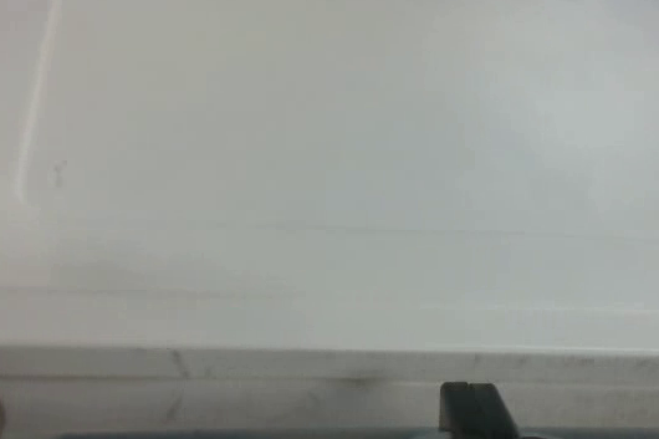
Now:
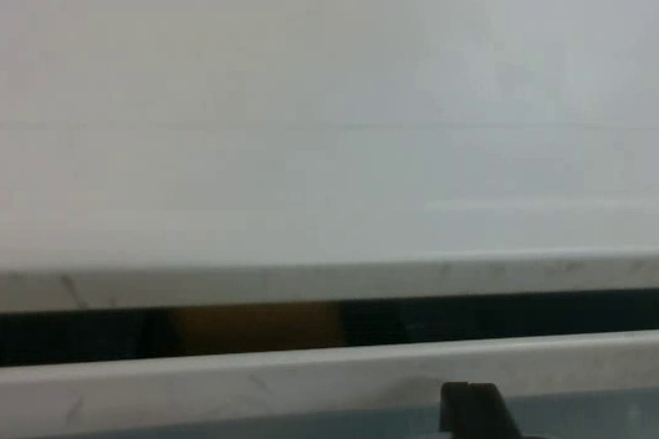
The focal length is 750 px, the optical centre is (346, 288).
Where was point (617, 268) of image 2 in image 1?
[622, 364]
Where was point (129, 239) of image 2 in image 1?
[226, 323]
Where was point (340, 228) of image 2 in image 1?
[391, 320]
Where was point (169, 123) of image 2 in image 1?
[259, 225]
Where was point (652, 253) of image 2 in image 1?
[653, 354]
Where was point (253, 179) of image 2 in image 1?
[323, 275]
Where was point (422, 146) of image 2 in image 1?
[463, 250]
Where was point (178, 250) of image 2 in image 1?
[263, 334]
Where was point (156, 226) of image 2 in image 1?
[246, 313]
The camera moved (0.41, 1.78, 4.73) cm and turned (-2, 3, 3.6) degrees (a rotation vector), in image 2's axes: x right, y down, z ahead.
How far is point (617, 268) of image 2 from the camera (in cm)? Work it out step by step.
Same point in image 1: (622, 364)
Lens distortion: small
With the camera's turn undone = (622, 364) rotated by (2, -3, -3.6) degrees = (581, 321)
Shift in y = 321 − 268 = 53 px
Pixels from centre = 321 − 288 = 33 px
Depth = (focal length × move down − pixels from centre × move ahead) ÷ shift = (750 × 1.78 − 33 × 4.73) ÷ 53 = (1335 − 156.09) ÷ 53 = 1178.91 ÷ 53 = 22.2 cm
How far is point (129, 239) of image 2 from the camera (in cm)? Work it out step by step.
Same point in image 1: (226, 323)
Lens distortion: small
With the camera's turn undone = (226, 323) rotated by (2, -3, -3.6) degrees = (187, 306)
Shift in y = 306 − 239 = 67 px
Pixels from centre = 306 − 288 = 18 px
Depth = (focal length × move down − pixels from centre × move ahead) ÷ shift = (750 × 1.78 − 18 × 4.73) ÷ 67 = (1335 − 85.14) ÷ 67 = 1249.86 ÷ 67 = 18.7 cm
